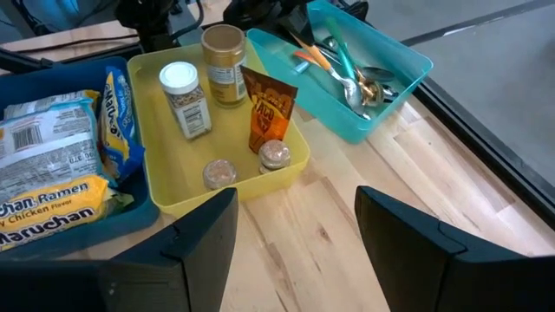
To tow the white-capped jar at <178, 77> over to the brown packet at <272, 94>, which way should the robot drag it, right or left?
Right
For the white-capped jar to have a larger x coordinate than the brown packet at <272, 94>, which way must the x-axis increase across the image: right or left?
Left
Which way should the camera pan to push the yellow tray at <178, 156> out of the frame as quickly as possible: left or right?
Right
